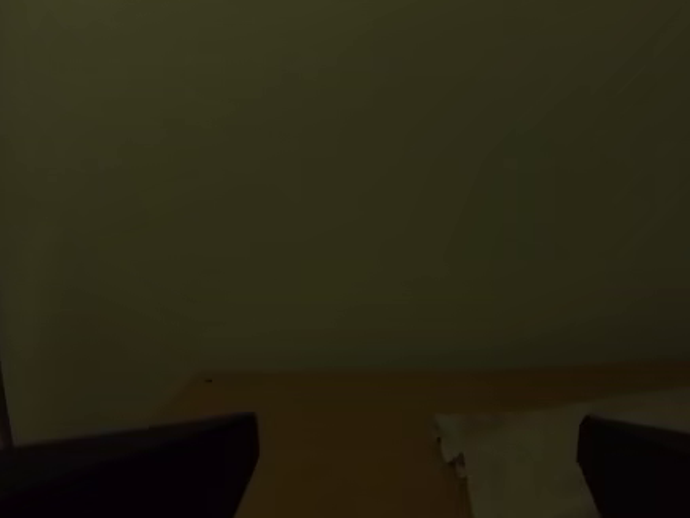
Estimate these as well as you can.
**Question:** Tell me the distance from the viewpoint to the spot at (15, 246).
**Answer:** roughly 0.650 metres

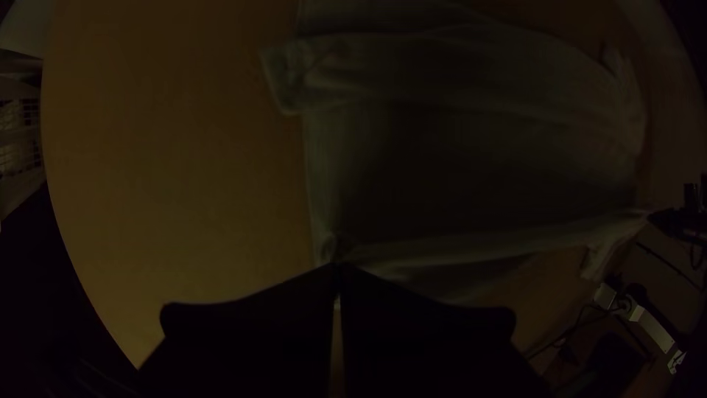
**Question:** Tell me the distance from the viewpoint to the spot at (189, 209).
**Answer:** roughly 0.174 metres

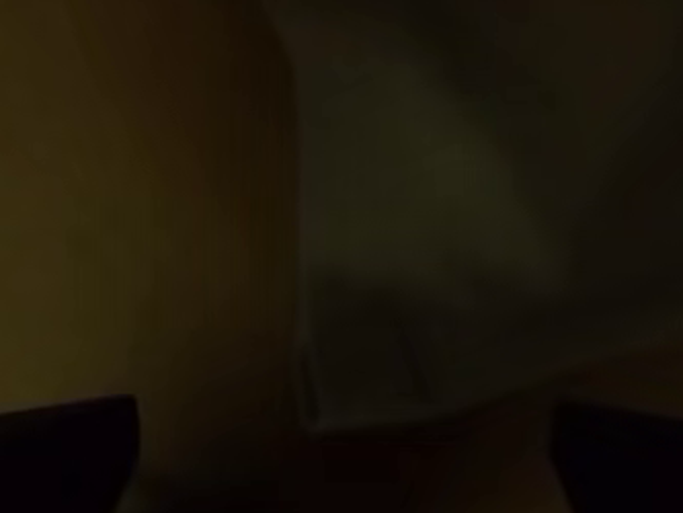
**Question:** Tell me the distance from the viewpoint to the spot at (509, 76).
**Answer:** roughly 0.133 metres

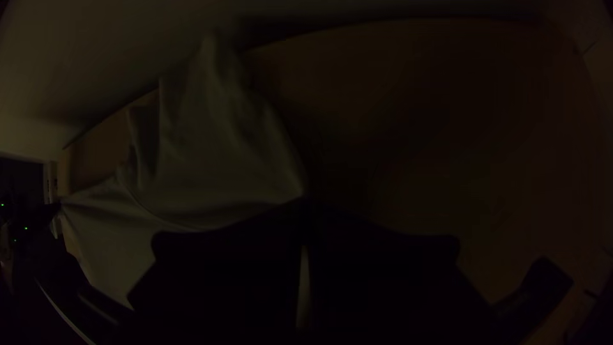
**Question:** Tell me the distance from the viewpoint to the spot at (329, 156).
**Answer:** roughly 0.131 metres

